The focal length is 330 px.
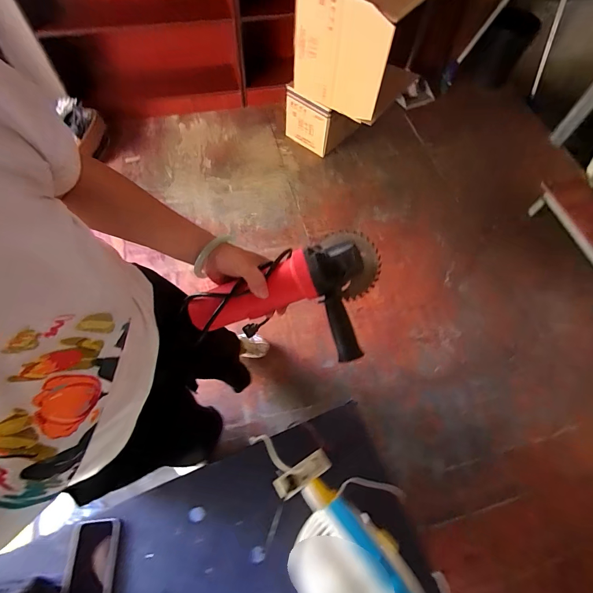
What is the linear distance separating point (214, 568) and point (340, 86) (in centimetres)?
184.8

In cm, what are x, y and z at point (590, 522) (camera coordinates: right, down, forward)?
(111.2, 85.6, 125.3)

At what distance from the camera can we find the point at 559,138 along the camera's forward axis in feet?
6.573

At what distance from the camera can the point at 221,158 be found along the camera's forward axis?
193.8 centimetres

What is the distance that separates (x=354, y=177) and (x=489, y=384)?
127.7 centimetres

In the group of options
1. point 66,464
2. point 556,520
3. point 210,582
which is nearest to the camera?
point 66,464

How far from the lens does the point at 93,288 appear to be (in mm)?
264

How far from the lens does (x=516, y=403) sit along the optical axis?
1401mm

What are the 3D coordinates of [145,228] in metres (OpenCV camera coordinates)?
(-0.202, -0.092, 0.445)

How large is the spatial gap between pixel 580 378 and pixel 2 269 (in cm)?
191.3

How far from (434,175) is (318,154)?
27.60 inches

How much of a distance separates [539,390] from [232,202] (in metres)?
1.701

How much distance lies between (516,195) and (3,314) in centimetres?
229.5

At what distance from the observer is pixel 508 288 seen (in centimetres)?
167.6

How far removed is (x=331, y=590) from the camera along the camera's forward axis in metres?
0.452

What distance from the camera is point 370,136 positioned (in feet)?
6.663

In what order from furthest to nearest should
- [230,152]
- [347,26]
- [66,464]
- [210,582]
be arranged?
[230,152] > [347,26] > [210,582] > [66,464]

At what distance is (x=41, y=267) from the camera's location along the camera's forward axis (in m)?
0.231

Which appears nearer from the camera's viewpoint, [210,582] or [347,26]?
[210,582]

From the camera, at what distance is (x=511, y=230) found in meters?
1.837

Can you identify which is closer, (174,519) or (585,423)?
(174,519)

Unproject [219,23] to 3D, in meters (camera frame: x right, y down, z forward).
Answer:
(-0.425, -1.501, 1.824)

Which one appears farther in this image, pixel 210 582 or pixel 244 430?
pixel 244 430
